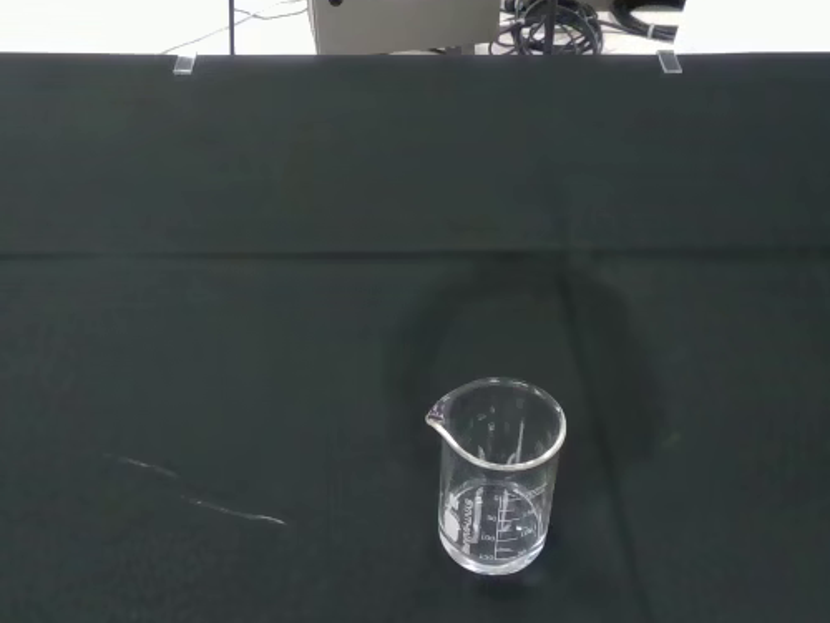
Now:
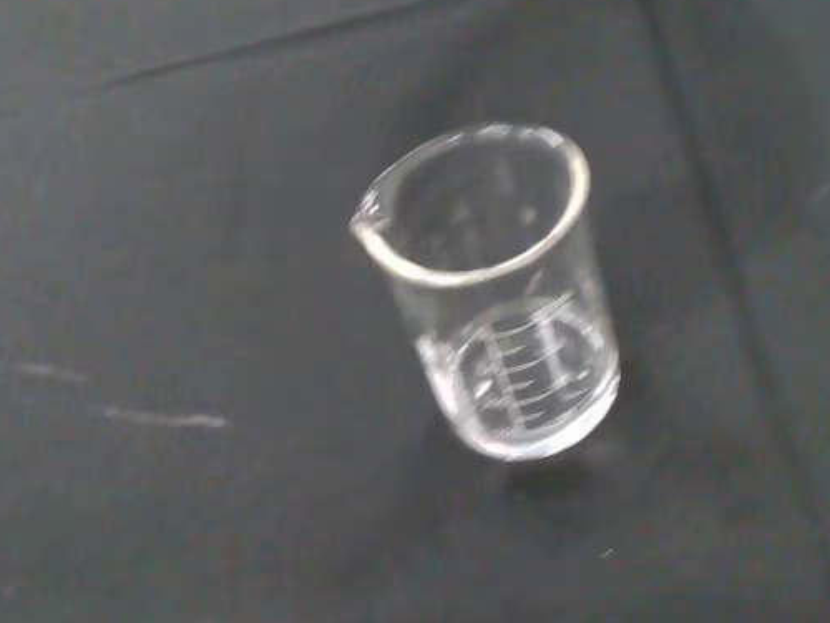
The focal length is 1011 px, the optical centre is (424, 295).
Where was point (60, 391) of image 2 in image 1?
[160, 483]
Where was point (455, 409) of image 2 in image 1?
[455, 538]
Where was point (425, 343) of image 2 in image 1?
[445, 493]
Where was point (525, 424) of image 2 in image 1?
[496, 554]
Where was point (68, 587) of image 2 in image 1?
[180, 617]
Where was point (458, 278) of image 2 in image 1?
[495, 463]
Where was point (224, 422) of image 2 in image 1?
[286, 523]
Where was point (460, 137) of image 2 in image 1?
[496, 381]
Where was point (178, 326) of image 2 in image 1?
[247, 451]
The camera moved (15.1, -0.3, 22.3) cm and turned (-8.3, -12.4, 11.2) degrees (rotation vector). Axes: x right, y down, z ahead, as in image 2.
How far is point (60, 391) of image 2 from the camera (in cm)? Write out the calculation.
Match in image 1: (160, 483)
Lens distortion: small
Without the rotation = (160, 483) rotated by (8.3, 12.4, -11.2) degrees = (412, 356)
Shift in x = 412 - 60 = 352 px
Pixels from centre = 412 - 424 = -12 px
Depth = (focal length × move right - pixels from centre × move ahead) / shift = (1011 × 15.1 - (-12) × 22.3) / 352 = (15266.1 - (-267.6)) / 352 = 15533.7 / 352 = 44.1 cm
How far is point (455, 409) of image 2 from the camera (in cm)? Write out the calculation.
Match in image 1: (455, 538)
Lens distortion: small
Without the rotation = (455, 538) rotated by (8.3, 12.4, -11.2) degrees = (708, 361)
Shift in x = 708 - 455 = 253 px
Pixels from centre = 708 - 424 = 284 px
Depth = (focal length × move right - pixels from centre × move ahead) / shift = (1011 × 15.1 - 284 × 22.3) / 253 = (15266.1 - 6333.2) / 253 = 8932.9 / 253 = 35.3 cm
